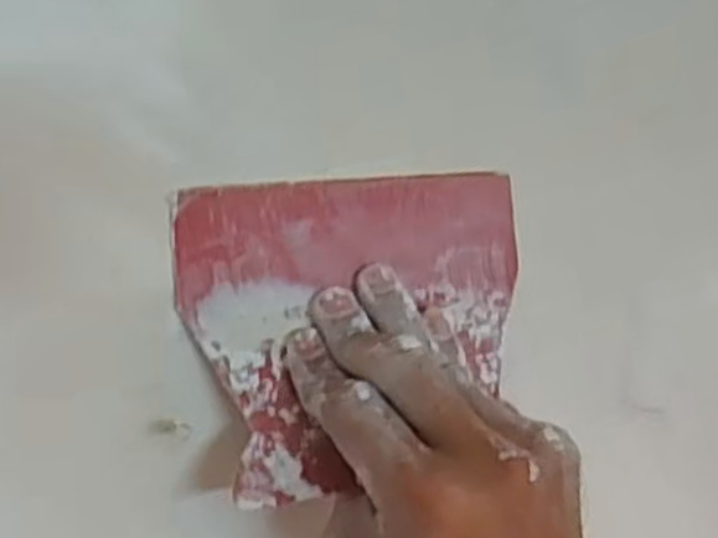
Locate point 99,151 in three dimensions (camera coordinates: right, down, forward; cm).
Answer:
(-8.6, -3.9, 29.5)

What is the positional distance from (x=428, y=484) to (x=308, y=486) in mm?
61

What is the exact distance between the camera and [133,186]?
11.79 inches

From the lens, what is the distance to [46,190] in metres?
0.291

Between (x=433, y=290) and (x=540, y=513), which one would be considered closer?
(x=540, y=513)

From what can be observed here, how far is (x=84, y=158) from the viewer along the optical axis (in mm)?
294

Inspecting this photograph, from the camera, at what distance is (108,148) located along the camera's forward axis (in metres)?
0.295

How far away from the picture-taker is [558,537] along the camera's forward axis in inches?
10.13

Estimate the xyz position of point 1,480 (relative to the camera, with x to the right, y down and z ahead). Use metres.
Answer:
(-0.118, 0.070, 0.295)

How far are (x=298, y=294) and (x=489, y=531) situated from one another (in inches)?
4.15

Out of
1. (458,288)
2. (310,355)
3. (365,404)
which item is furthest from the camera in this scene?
(458,288)

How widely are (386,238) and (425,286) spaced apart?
0.075 ft

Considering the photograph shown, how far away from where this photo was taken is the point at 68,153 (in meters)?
0.292

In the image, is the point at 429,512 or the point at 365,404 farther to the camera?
the point at 365,404

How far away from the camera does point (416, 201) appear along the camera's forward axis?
319 millimetres

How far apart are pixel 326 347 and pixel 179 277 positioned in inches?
2.12

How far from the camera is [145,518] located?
1.022 ft

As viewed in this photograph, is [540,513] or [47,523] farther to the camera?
[47,523]

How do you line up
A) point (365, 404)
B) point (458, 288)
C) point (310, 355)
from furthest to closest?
point (458, 288)
point (310, 355)
point (365, 404)

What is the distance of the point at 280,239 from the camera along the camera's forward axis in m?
0.302

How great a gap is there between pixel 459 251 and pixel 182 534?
0.142 metres

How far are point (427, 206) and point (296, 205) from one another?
4.9 centimetres

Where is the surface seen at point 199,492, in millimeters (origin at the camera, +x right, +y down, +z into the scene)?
(-56, 79, 313)
